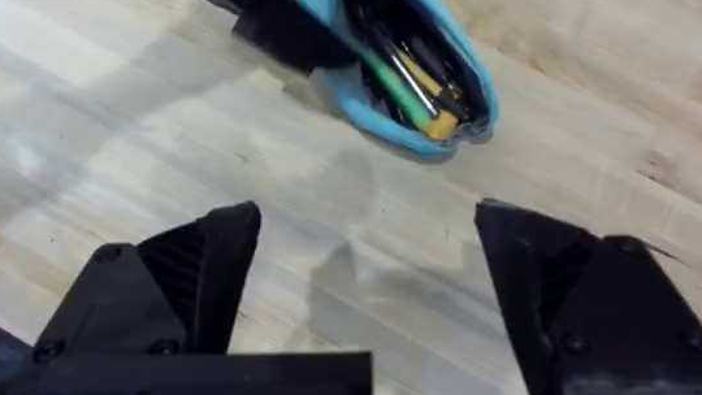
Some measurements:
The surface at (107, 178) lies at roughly 456 millimeters from the camera.
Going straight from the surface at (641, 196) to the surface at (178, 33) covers 471 millimeters.
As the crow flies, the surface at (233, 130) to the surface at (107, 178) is 126 millimeters.
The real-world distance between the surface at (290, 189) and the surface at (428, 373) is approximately 208 millimeters.
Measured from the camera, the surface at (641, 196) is 437 millimeters away.
